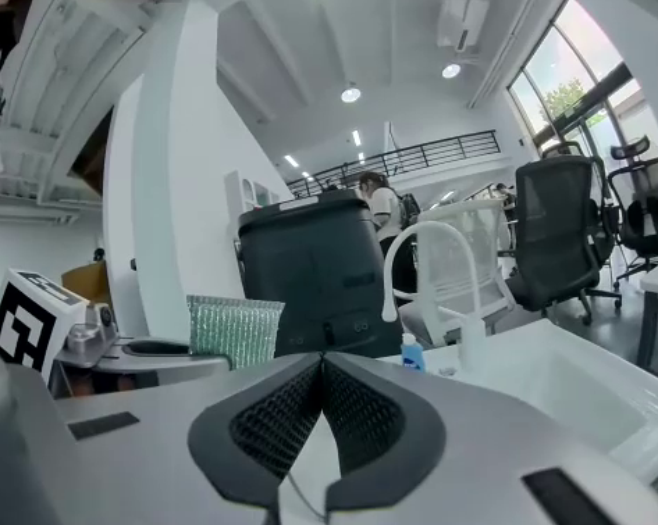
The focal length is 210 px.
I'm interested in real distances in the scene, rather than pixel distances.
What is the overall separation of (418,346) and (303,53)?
5.360m

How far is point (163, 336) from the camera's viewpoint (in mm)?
474

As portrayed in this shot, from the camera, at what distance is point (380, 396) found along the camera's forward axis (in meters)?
0.072

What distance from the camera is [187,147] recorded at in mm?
495

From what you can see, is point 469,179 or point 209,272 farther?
point 469,179

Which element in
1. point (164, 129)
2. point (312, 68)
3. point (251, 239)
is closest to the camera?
point (164, 129)

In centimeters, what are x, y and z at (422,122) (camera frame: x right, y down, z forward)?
(264.0, -387.6, 488.5)

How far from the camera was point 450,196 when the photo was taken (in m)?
5.596

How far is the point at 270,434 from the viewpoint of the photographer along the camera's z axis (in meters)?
0.071

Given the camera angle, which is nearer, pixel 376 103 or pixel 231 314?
pixel 231 314

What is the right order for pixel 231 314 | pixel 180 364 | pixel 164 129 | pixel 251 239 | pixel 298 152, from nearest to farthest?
1. pixel 180 364
2. pixel 231 314
3. pixel 164 129
4. pixel 251 239
5. pixel 298 152

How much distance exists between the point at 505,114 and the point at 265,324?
22.602ft

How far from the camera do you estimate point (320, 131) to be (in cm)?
529.5

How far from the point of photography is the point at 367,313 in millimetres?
734

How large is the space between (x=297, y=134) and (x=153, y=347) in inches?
252.61

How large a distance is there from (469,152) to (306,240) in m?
6.354

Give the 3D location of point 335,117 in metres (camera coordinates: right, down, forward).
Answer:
(0.200, -3.984, 5.008)

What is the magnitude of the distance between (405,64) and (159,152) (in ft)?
19.455

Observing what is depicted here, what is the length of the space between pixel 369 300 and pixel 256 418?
0.697 metres

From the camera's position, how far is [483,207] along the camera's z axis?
28.33 inches

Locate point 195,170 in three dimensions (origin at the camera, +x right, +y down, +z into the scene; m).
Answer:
(-0.399, -0.270, 0.527)

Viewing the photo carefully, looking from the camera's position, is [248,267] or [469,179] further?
[469,179]

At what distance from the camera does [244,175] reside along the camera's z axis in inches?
84.85
